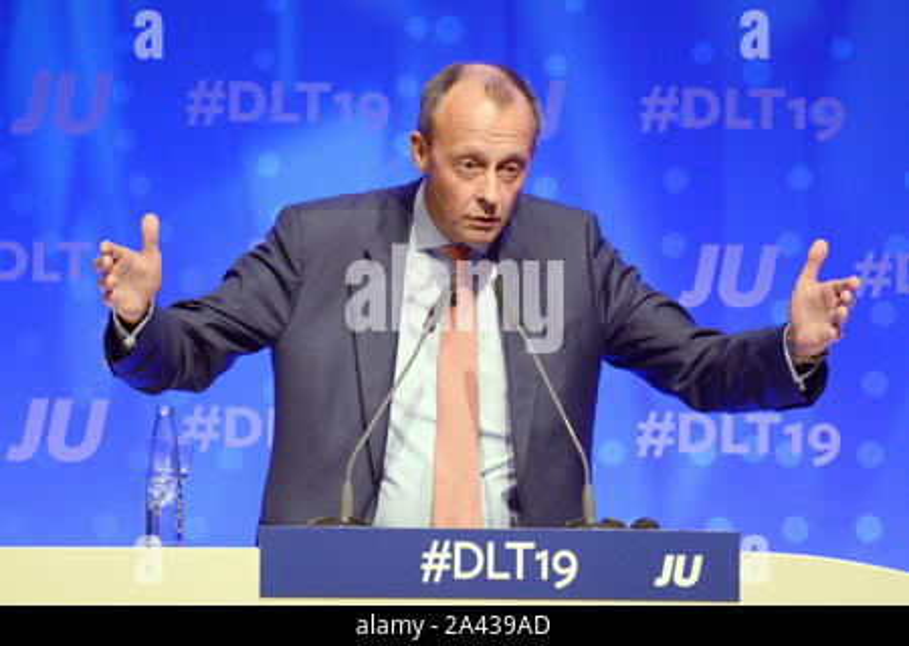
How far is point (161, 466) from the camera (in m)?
8.79
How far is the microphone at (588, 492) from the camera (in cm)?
792.4
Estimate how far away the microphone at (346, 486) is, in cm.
793.5
